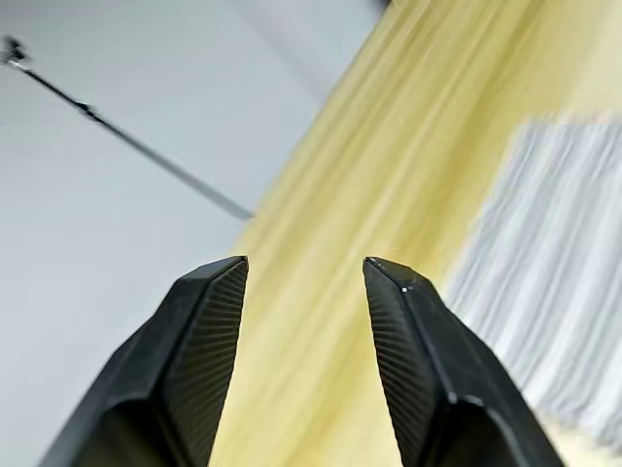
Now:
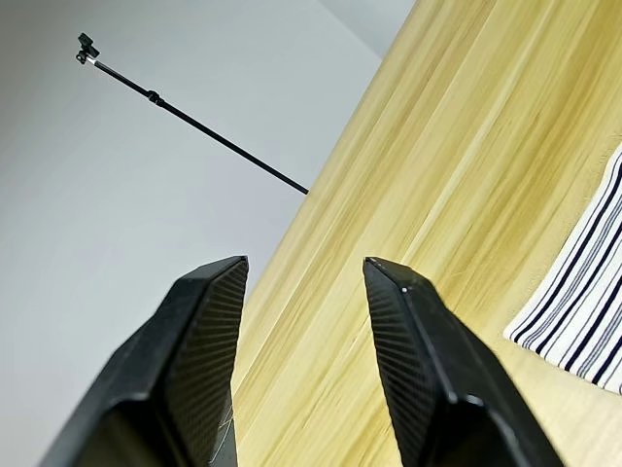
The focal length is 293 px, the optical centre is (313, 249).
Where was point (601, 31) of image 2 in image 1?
[473, 127]
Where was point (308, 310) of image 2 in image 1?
hidden
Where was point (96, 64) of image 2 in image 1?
[22, 69]
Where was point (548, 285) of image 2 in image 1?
hidden
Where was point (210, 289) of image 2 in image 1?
on the gripper
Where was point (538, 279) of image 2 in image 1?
hidden
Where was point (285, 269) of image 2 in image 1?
hidden
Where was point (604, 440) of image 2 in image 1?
hidden
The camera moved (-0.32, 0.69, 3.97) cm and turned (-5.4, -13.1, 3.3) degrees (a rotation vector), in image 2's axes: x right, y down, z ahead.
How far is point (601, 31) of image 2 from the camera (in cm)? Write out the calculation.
Same point in image 1: (473, 127)
Lens distortion: too large to triangulate
Depth by eye: about 30.7 cm
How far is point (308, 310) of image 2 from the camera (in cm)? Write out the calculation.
Same point in image 1: hidden, so can't triangulate
Depth by eye: about 58.1 cm
